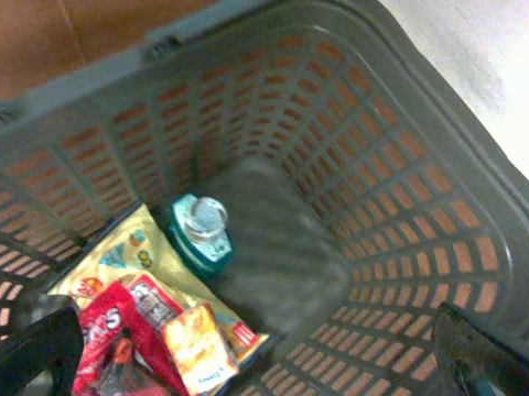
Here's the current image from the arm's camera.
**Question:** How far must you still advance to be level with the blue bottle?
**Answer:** Something like 184 mm.

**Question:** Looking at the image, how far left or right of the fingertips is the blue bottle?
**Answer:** 49 mm left.

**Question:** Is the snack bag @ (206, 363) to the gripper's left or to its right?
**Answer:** The answer is left.

